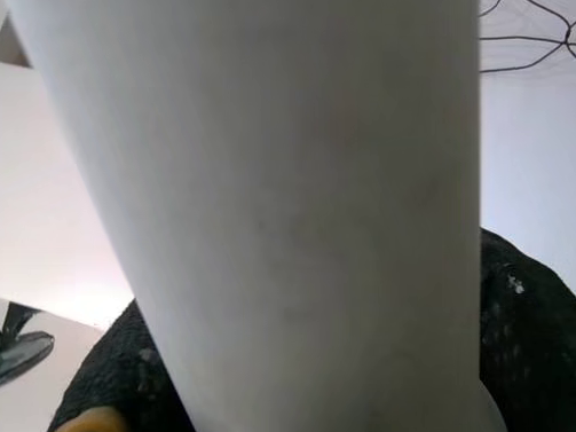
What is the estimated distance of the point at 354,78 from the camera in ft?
0.174

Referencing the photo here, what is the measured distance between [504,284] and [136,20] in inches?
2.39

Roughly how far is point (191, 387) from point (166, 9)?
45 millimetres

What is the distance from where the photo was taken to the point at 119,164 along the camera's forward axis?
5.5 cm

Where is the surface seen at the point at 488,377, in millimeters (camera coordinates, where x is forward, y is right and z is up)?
(68, 30, -24)

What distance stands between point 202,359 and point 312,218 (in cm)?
2.2

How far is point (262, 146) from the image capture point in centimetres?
5.3

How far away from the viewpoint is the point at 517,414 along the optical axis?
6.3 cm

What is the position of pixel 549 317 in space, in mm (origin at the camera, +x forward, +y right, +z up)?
(62, 35, -14)

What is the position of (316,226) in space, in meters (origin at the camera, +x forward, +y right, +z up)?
(0.058, 0.004, -0.001)

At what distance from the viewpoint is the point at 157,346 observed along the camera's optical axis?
0.206 feet

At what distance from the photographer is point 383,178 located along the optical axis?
59 mm

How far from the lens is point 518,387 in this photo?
0.208 ft

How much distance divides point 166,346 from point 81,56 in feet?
0.120

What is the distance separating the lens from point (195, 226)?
0.189ft

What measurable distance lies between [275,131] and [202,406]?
3.6 cm

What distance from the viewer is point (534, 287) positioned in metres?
0.066
